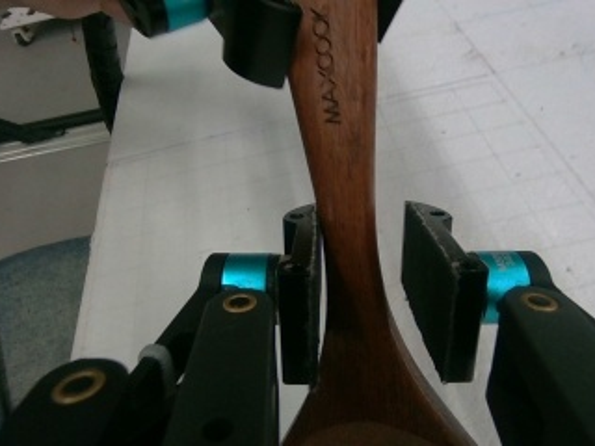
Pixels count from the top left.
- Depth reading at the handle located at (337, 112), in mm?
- roughly 78 mm
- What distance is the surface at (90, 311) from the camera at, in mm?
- roughly 193 mm
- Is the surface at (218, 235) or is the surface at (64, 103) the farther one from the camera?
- the surface at (64, 103)
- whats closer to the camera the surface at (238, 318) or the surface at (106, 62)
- the surface at (238, 318)
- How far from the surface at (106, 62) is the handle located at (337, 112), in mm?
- roughly 288 mm
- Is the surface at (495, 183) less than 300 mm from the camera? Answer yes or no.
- yes
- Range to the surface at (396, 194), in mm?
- roughly 203 mm
